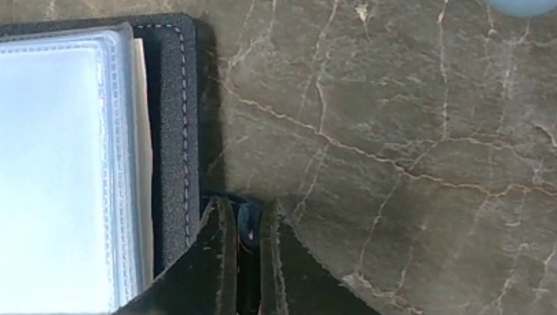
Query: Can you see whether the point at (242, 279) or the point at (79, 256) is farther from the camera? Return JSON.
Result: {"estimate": "point at (79, 256)"}
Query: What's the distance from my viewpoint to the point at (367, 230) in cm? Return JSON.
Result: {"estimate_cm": 15.2}
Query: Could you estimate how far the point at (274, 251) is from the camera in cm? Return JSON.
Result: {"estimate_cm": 10.6}
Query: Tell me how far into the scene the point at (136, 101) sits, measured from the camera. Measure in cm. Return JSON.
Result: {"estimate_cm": 14.7}
